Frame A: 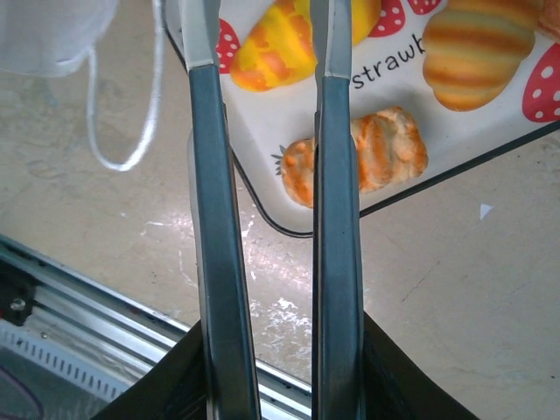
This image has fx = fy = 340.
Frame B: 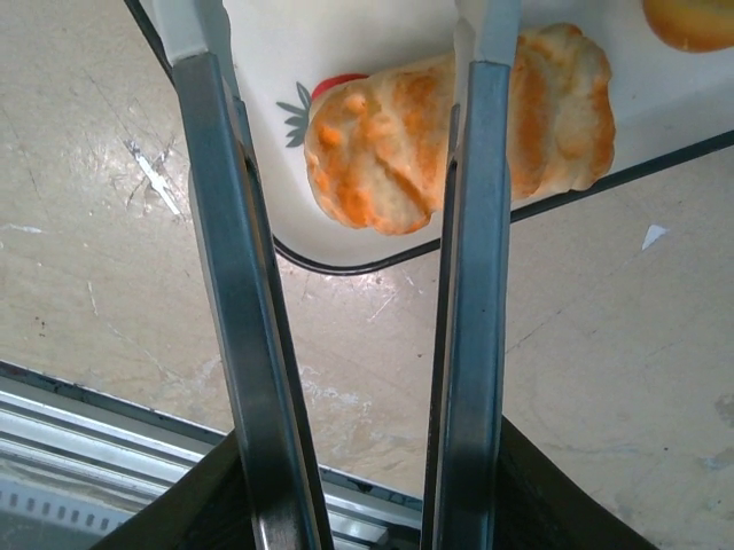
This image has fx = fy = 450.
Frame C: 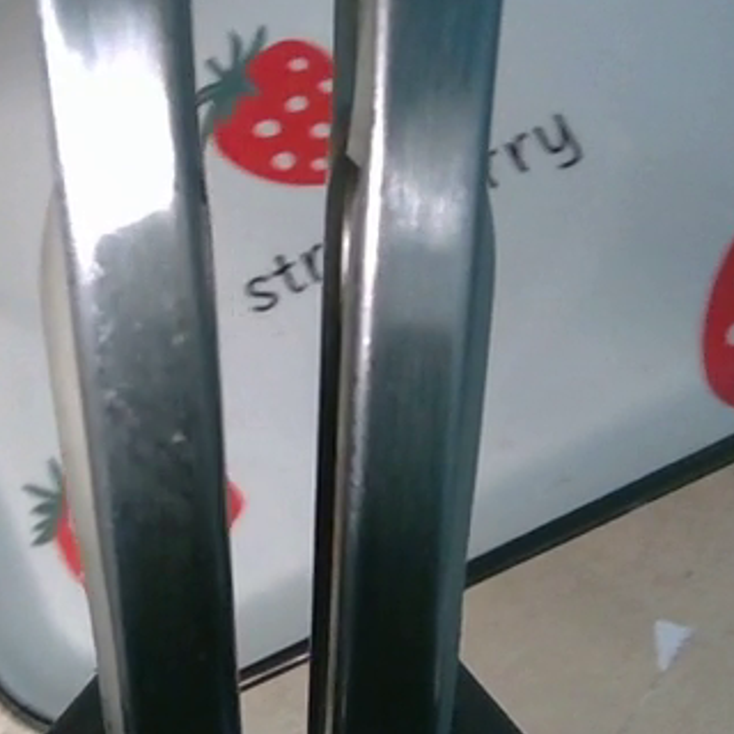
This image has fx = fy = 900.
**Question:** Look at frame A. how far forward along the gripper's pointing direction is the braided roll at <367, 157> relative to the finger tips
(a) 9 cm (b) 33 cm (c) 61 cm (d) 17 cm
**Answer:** d

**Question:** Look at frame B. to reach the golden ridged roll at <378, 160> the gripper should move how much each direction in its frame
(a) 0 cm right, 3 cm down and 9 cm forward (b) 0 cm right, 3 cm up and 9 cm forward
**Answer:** b

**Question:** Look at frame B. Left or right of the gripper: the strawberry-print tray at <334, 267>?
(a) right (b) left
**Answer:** b

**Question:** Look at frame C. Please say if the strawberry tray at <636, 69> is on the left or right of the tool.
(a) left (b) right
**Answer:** b

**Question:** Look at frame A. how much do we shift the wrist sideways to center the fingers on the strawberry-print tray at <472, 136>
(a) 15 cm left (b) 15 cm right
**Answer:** b

